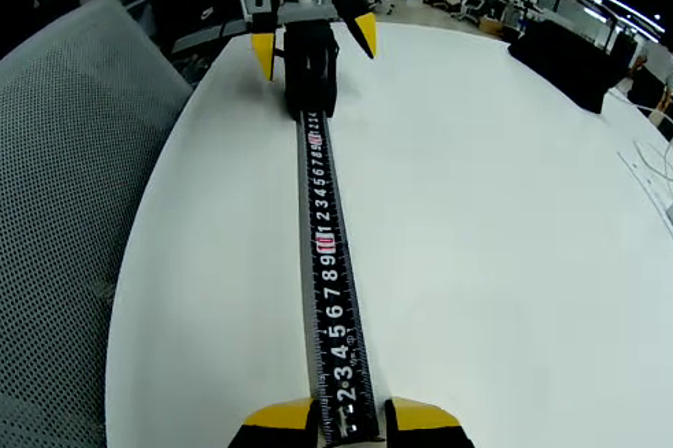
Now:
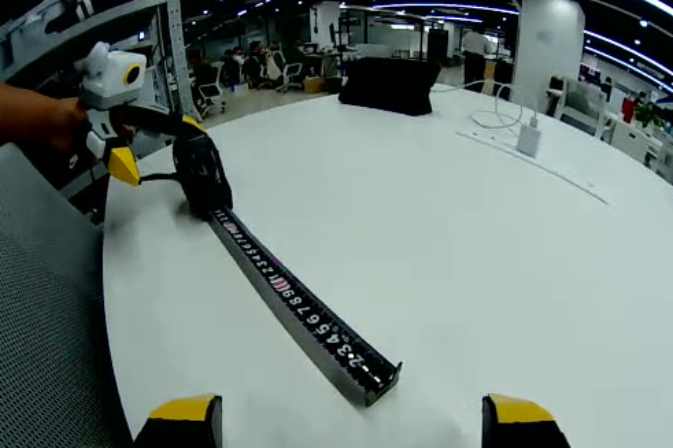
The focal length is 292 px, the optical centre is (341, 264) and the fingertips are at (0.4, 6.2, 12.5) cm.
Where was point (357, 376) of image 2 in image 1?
[334, 415]
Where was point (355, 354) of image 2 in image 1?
[351, 385]
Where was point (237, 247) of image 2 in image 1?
[307, 169]
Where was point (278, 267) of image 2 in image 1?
[337, 219]
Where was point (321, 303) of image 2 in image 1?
[354, 296]
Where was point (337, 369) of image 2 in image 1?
[320, 393]
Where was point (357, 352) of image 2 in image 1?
[353, 385]
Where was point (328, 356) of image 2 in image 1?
[319, 371]
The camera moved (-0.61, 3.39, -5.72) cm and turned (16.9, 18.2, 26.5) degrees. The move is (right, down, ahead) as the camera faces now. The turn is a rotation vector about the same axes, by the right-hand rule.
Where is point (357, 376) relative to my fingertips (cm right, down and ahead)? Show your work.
Match in image 1: (334, 415)
Lens distortion: significant, but it mostly cancels in the depth
Without the rotation = (334, 415) rotated by (-16.9, -18.2, -26.5) degrees = (339, 557)
Shift in y = 557 − 376 = 181 px
Pixels from centre = 557 − 264 = 293 px
Depth = (focal length × move down − pixels from centre × move ahead) / shift = (292 × 3.39 − 293 × (-5.72)) / 181 = (989.88 − (-1675.96)) / 181 = 2665.84 / 181 = 14.7 cm
Right of the camera ≈ 0.8 cm
Down from the camera ≈ 6.0 cm
From the fingertips = (right, down, depth) − fingertips = (0.8, 6.0, 14.7) − (0.4, 6.2, 12.5) = (0.4, -0.2, 2.2) cm
Is that point where the fingertips would close? no
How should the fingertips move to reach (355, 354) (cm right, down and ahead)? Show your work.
Match in image 1: (351, 385)
Lens distortion: small
Without the rotation = (351, 385) rotated by (-16.9, -18.2, -26.5) degrees = (340, 504)
Shift in y = 504 − 354 = 150 px
Pixels from centre = 504 − 264 = 240 px
Depth = (focal length × move down − pixels from centre × move ahead) / shift = (292 × 3.39 − 240 × (-5.72)) / 150 = (989.88 − (-1372.8)) / 150 = 2362.68 / 150 = 15.8 cm
Right of the camera ≈ 0.8 cm
Down from the camera ≈ 5.0 cm
From the fingertips = (right, down, depth) − fingertips = (0.8, 5.0, 15.8) − (0.4, 6.2, 12.5) = (0.4, -1.2, 3.3) cm
Is that point where the fingertips would close? no
